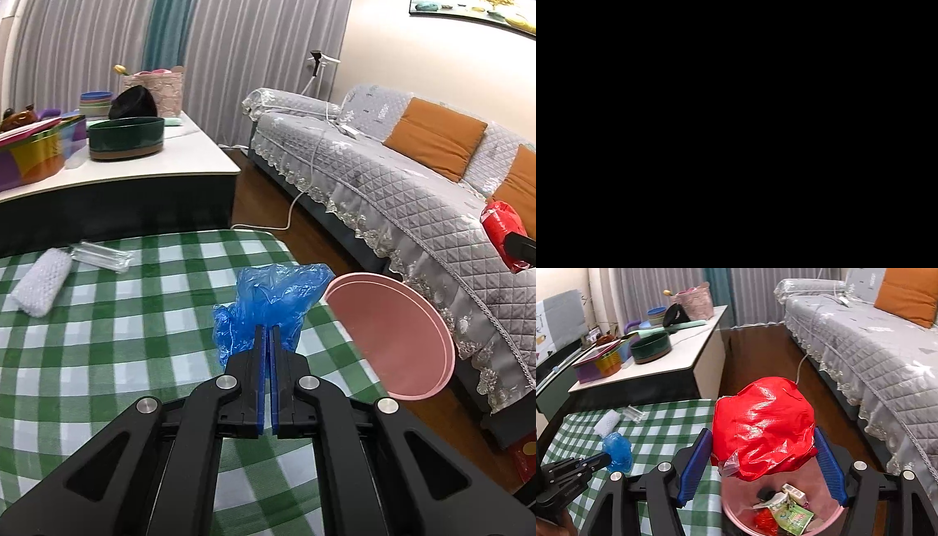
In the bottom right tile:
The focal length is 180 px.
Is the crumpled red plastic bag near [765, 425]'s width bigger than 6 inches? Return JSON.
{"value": false}
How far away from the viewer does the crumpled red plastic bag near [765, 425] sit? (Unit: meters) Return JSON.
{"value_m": 0.105}
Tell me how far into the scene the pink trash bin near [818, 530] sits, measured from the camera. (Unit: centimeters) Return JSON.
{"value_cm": 20.2}
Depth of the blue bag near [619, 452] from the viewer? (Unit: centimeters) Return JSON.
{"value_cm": 18.0}
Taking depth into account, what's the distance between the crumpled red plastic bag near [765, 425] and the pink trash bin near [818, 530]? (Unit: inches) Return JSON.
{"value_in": 9.3}
